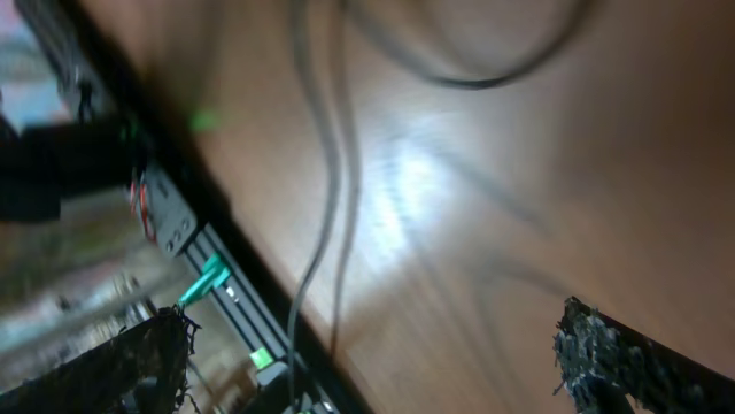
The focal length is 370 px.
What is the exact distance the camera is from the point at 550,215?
189 millimetres

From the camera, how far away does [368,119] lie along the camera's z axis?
0.743 feet

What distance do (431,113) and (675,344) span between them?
0.165 m

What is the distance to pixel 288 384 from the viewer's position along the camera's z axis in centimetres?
30.1

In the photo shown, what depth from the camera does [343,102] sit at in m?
0.232

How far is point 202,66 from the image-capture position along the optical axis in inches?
11.23

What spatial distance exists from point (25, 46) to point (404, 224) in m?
0.403

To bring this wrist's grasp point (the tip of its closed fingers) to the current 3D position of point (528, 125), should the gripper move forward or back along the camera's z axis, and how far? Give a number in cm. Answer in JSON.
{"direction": "forward", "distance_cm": 8.8}

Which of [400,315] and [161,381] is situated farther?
[400,315]

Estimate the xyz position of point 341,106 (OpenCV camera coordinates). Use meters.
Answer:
(-0.014, -0.062, 0.233)

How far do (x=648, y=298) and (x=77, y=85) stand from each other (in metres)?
0.446

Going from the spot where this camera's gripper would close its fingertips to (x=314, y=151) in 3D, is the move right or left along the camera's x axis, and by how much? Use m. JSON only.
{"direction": "left", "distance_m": 0.034}

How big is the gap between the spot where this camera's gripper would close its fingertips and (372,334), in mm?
189

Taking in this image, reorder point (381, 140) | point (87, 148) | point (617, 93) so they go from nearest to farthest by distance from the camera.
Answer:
1. point (617, 93)
2. point (381, 140)
3. point (87, 148)

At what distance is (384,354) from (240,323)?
0.132 meters

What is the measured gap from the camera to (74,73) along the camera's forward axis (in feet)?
1.070

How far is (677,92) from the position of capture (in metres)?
0.152

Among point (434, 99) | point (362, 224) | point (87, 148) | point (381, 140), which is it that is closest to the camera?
point (434, 99)

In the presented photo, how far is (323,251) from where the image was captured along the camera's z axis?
27.5 cm

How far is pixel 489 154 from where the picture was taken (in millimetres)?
196

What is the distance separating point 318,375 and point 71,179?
0.241 metres

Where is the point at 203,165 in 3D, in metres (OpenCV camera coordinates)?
(-0.137, -0.034, 0.317)

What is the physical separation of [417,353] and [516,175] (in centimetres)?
14.1

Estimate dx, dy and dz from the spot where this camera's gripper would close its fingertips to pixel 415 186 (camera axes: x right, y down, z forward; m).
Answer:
(0.031, -0.046, 0.128)

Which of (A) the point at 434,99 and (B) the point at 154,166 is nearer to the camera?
(A) the point at 434,99

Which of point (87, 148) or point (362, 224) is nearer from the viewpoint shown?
point (362, 224)

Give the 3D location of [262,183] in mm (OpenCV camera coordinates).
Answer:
(-78, -17, 288)
